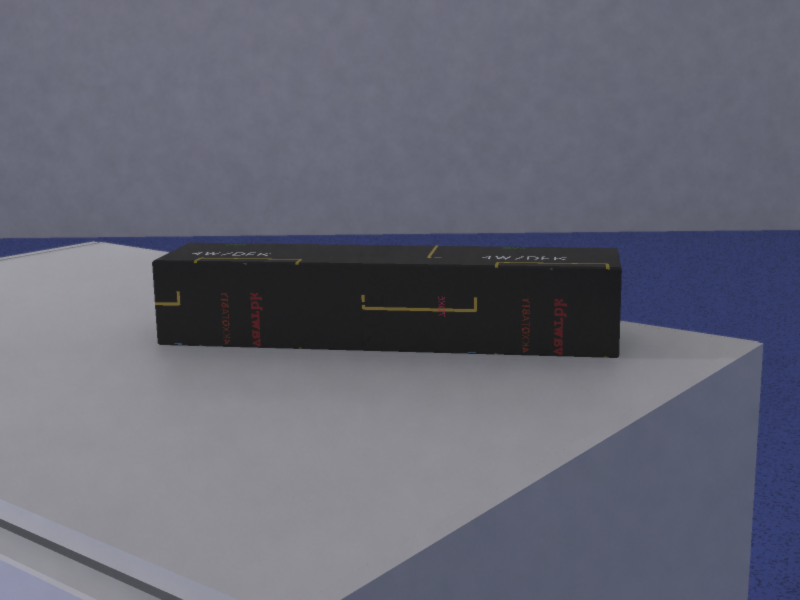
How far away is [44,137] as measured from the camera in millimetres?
4179

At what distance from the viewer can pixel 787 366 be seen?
2.395m

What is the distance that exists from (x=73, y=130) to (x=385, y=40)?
1.257m

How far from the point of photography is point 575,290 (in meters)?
0.451

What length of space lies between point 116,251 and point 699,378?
17.13 inches

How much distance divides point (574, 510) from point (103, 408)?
178mm

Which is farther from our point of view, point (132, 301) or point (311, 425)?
point (132, 301)

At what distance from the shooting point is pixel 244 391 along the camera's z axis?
419 mm

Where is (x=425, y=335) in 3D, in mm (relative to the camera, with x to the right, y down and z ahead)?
(11, 15, 466)

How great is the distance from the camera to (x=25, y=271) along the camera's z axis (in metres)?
0.662

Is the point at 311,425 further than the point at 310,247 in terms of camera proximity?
No

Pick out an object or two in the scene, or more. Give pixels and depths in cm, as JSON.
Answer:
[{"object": "box", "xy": [391, 298], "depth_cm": 46.5}]

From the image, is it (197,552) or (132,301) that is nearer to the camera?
(197,552)

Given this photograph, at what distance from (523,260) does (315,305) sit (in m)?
0.093

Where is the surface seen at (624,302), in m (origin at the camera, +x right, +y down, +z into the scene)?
(0.630, 0.007, 3.022)

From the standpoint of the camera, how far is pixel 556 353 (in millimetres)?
459

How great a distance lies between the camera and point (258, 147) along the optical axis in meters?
4.159

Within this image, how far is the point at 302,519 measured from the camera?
0.303 meters
